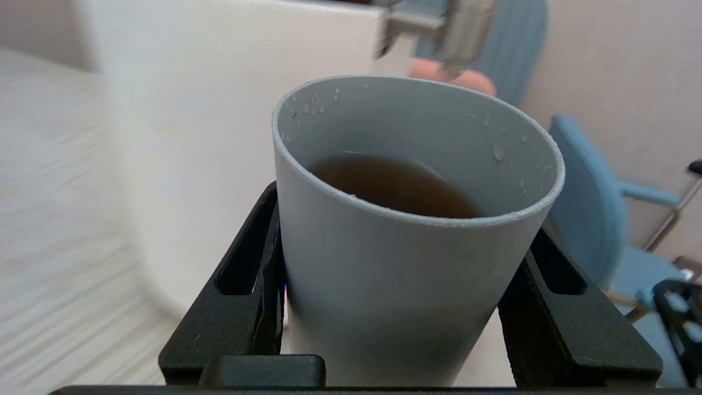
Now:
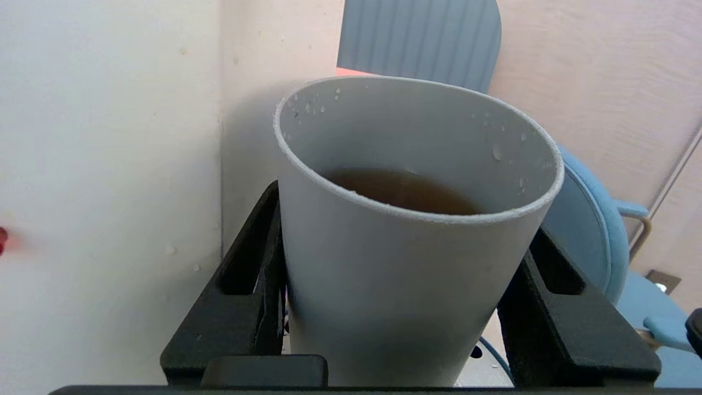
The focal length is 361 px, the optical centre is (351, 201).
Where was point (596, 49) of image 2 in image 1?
[643, 40]
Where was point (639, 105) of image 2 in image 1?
[682, 96]
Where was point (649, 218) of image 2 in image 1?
[681, 207]
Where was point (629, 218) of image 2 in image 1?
[660, 204]
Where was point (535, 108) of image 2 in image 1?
[575, 95]
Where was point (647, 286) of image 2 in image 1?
[670, 269]
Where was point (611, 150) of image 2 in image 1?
[649, 138]
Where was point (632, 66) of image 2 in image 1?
[679, 56]
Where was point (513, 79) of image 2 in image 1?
[555, 67]
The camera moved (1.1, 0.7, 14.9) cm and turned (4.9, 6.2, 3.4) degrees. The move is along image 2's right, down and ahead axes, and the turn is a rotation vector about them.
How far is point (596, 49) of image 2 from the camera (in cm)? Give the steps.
Same point in image 1: (643, 40)
Lens distortion: small
Without the rotation = (643, 40) rotated by (-4.9, -6.2, -3.4) degrees = (567, 72)
Shift in x = 567 − 596 = -29 px
Pixels from centre = 567 − 351 = 216 px
Depth = (focal length × move right − pixels from centre × move ahead) ÷ shift = (361 × 1.1 − 216 × 14.9) ÷ (-29) = (397.1 − 3218.4) ÷ (-29) = -2821.3 ÷ (-29) = 97.3 cm
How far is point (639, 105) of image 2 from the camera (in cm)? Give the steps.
Same point in image 1: (682, 96)
Lens distortion: small
Without the rotation = (682, 96) rotated by (-4.9, -6.2, -3.4) degrees = (605, 120)
Shift in x = 605 − 639 = -34 px
Pixels from centre = 605 − 351 = 254 px
Depth = (focal length × move right − pixels from centre × move ahead) ÷ shift = (361 × 1.1 − 254 × 14.9) ÷ (-34) = (397.1 − 3784.6) ÷ (-34) = -3387.5 ÷ (-34) = 99.6 cm
